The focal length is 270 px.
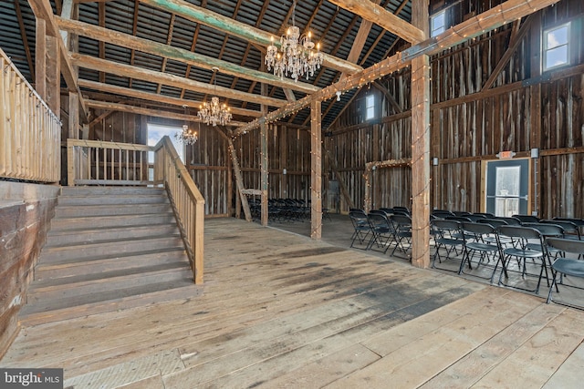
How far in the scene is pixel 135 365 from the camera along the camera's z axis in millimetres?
1908

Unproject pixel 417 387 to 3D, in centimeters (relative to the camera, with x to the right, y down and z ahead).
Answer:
(78, 121, 170)

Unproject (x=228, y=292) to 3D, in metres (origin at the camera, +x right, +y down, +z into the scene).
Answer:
(-0.75, 1.17, 3.22)

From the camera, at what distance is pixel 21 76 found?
252 centimetres

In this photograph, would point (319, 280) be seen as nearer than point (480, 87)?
Yes

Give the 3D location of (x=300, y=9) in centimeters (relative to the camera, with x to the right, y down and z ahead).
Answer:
(26, -566, 833)

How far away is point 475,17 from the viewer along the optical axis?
374 centimetres

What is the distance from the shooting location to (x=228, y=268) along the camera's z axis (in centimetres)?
416

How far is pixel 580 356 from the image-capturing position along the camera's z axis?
1989 millimetres

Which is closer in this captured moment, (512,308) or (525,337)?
(525,337)

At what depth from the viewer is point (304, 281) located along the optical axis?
3.63 m

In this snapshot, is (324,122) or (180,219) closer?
(180,219)

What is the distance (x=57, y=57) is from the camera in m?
4.51

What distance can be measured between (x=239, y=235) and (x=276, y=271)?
3.19 m

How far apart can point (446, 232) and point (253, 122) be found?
7.06m

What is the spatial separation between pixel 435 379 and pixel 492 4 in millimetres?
10305

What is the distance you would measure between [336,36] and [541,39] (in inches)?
224

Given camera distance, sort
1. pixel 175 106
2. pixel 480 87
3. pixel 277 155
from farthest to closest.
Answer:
pixel 277 155, pixel 175 106, pixel 480 87

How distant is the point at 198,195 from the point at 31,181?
7.24ft

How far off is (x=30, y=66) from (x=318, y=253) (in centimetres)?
965

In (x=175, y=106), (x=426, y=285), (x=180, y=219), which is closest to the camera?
(x=426, y=285)

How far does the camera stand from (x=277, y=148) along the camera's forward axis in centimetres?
1345

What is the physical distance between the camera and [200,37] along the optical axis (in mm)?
8414
